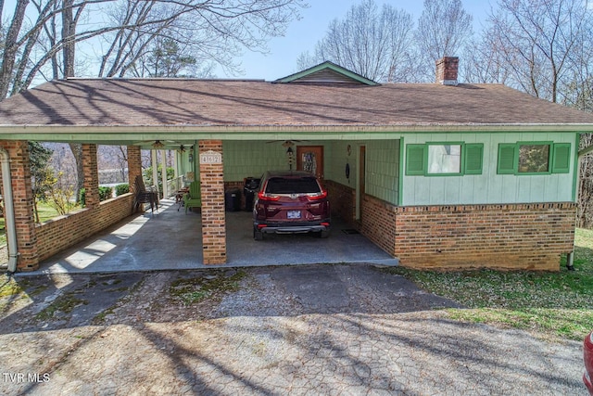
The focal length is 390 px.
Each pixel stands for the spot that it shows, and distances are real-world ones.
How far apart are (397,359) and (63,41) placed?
17964mm

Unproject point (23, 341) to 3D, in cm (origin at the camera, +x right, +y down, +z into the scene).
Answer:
(-313, 165, 442)

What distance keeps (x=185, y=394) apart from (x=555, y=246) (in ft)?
25.1

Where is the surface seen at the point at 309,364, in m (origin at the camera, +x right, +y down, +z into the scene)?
(0.13, 1.69, 3.92)

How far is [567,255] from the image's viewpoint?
8094 mm

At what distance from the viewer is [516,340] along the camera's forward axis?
4461 mm

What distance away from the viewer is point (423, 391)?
11.4 ft

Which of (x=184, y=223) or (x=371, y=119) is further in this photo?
(x=184, y=223)

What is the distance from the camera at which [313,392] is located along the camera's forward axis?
11.4 ft

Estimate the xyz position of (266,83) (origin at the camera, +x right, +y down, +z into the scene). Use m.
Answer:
(-0.85, -3.25, 10.91)

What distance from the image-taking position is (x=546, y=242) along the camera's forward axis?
7.77 meters

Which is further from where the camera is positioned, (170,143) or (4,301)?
(170,143)

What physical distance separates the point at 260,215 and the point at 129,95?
13.2 feet

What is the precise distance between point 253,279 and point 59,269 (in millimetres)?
3544

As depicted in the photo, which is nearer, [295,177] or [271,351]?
[271,351]

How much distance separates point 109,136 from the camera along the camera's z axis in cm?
657

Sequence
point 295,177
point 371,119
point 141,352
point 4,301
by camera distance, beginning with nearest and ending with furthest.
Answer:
point 141,352
point 4,301
point 371,119
point 295,177

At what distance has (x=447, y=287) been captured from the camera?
21.1 ft

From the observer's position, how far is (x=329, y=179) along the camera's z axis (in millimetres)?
13625

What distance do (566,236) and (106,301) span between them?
336 inches

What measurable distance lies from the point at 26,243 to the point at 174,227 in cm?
399

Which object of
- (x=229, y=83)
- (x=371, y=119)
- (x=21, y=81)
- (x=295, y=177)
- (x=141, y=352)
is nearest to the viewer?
(x=141, y=352)

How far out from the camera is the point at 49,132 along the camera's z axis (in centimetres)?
603
